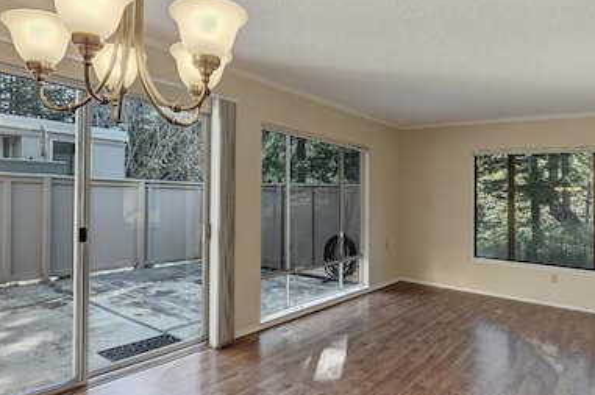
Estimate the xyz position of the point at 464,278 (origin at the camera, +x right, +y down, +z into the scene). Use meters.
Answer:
(2.38, 1.19, 6.71)

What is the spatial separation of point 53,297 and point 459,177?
18.8 feet

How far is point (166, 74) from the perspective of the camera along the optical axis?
3.26 meters

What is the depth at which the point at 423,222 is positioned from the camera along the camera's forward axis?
704cm

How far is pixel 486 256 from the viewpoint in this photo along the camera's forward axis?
6598mm

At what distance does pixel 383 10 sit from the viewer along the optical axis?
2.72 meters

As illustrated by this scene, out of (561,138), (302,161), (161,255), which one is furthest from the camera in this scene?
(561,138)

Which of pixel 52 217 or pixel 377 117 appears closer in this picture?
pixel 52 217

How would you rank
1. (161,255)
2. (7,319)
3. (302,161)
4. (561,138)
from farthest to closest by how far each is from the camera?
1. (561,138)
2. (302,161)
3. (161,255)
4. (7,319)

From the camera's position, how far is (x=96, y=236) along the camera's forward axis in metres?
2.91

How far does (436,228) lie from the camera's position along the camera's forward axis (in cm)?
693

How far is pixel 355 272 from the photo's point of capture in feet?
20.8

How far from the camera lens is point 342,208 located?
19.7 ft

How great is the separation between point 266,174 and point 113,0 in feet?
11.1

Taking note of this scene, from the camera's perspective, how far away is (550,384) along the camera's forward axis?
136 inches

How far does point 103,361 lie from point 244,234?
5.44 feet

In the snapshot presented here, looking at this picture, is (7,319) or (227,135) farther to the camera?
(227,135)

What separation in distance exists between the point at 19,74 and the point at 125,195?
111cm

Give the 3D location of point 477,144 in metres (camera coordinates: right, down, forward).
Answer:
(2.49, -0.75, 6.59)

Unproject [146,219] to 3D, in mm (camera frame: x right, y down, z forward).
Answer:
(-1246, 179, 3369)

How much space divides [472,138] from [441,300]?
2.38m

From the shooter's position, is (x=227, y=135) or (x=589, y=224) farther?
(x=589, y=224)

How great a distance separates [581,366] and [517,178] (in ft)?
10.1
